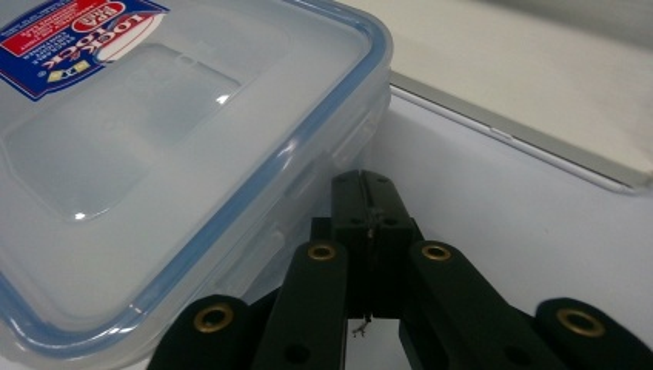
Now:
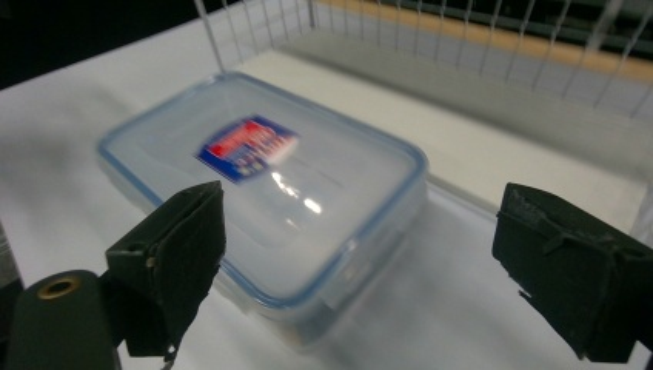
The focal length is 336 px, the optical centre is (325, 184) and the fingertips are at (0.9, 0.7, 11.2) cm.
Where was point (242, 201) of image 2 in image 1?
[39, 128]
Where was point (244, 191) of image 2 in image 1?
[46, 111]
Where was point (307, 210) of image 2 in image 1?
[167, 131]
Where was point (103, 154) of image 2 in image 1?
out of view
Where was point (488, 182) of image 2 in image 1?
[482, 80]
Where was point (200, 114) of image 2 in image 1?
out of view
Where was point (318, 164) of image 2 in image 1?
[197, 52]
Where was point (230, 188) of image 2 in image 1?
[20, 109]
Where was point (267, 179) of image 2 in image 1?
[95, 85]
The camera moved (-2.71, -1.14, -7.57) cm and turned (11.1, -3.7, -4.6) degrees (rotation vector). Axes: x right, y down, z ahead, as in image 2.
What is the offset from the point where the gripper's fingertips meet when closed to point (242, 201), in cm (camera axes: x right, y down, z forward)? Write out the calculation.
In image 1: (39, 128)
Lens distortion: small
With the camera's turn undone = (39, 128) rotated by (-11.1, 3.7, 4.6) degrees = (82, 174)
Disparity in x = 82 − 242 = -160 px
Pixels from centre = 82 − 325 = -243 px
Depth = (focal length × move right − pixels from centre × move ahead) ÷ disparity = (336 × (-2.71) − (-243) × (-7.57)) ÷ (-160) = (-910.56 − 1839.51) ÷ (-160) = -2750.07 ÷ (-160) = 17.2 cm
Right of the camera = (x − centre x) × depth ÷ focal length = (242 − 325) × 17.2 ÷ 336 = -4.2 cm
Down from the camera = (y − centre y) × depth ÷ focal length = (201 − 184) × 17.2 ÷ 336 = 0.9 cm
From the fingertips = (right, down, depth) − fingertips = (-4.2, 0.9, 17.2) − (0.9, 0.7, 11.2) = (-5.1, 0.2, 6.0) cm
If I closed now, would that point be between the fingertips? no
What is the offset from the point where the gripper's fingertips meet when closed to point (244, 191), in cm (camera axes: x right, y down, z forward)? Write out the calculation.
In image 1: (46, 111)
Lens distortion: small
With the camera's turn undone = (46, 111) rotated by (-11.1, 3.7, 4.6) degrees = (91, 160)
Disparity in x = 91 − 244 = -153 px
Pixels from centre = 91 − 325 = -234 px
Depth = (focal length × move right − pixels from centre × move ahead) ÷ disparity = (336 × (-2.71) − (-234) × (-7.57)) ÷ (-153) = (-910.56 − 1771.38) ÷ (-153) = -2681.94 ÷ (-153) = 17.5 cm
Right of the camera = (x − centre x) × depth ÷ focal length = (244 − 325) × 17.5 ÷ 336 = -4.2 cm
Down from the camera = (y − centre y) × depth ÷ focal length = (191 − 184) × 17.5 ÷ 336 = 0.4 cm
From the fingertips = (right, down, depth) − fingertips = (-4.2, 0.4, 17.5) − (0.9, 0.7, 11.2) = (-5.1, -0.3, 6.3) cm
If I closed now, would that point be between the fingertips? no
